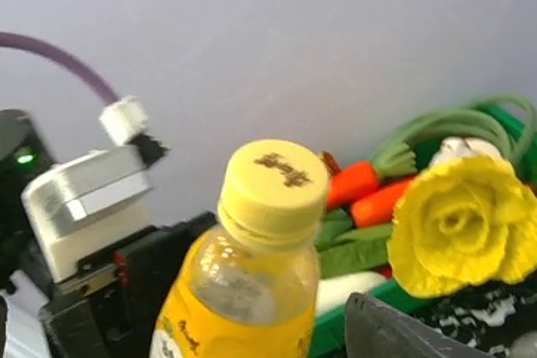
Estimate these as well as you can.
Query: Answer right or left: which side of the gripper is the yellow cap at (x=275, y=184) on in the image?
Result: Right
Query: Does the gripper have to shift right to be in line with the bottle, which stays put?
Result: Yes
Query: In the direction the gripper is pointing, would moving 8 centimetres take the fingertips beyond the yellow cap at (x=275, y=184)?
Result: Yes
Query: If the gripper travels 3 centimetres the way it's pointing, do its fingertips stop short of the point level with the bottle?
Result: No
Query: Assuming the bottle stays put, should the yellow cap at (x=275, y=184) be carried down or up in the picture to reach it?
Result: Down
